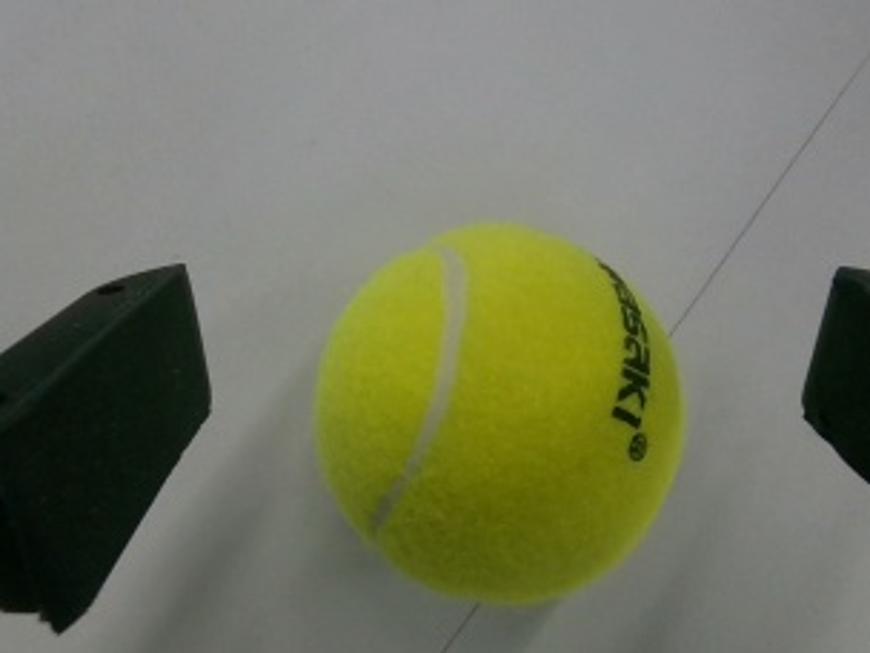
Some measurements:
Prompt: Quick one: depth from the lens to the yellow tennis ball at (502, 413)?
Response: 83 mm

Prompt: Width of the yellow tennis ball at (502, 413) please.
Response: 57 mm

